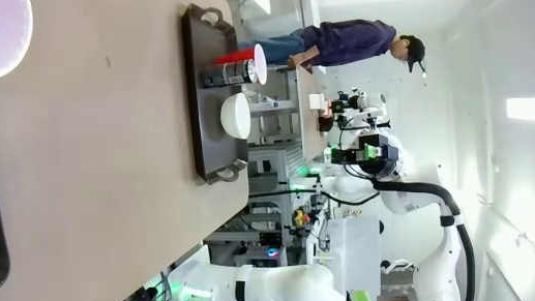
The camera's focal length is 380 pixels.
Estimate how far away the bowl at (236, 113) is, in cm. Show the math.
Actual size ≈ 10.7 cm
Edges: (235, 93), (235, 138)
Apparent size = 138 - 93 = 45 px
Depth = focal length · actual size / apparent size = 380 · 10.7 / 45 = 90.4 cm
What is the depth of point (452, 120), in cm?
409.4
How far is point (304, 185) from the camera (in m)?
2.858
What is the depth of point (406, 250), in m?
3.960
